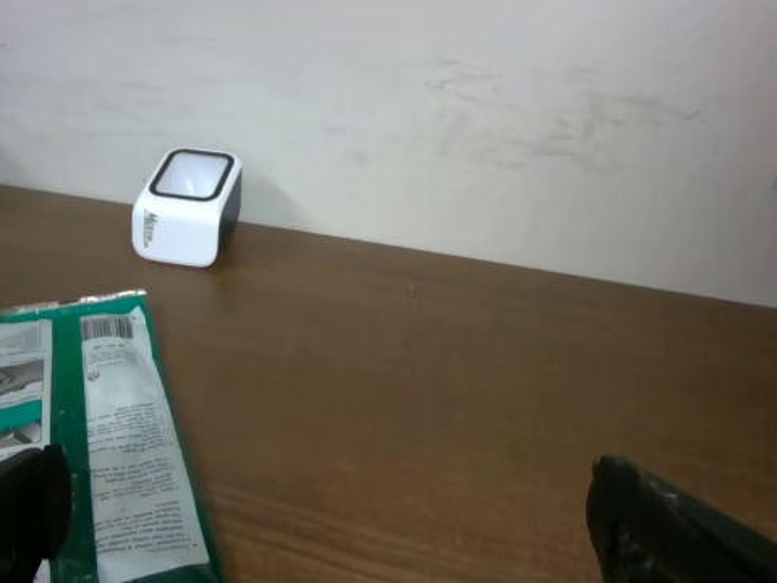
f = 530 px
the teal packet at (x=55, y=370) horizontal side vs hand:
left
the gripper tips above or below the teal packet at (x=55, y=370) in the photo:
below
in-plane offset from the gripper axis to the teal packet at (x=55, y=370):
7.2 inches to the left; 5.2 inches down
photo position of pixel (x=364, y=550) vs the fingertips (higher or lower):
lower
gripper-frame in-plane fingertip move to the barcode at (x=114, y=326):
6.4 inches to the left; 5.0 inches down
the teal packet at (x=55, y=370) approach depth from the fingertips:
9.3 inches
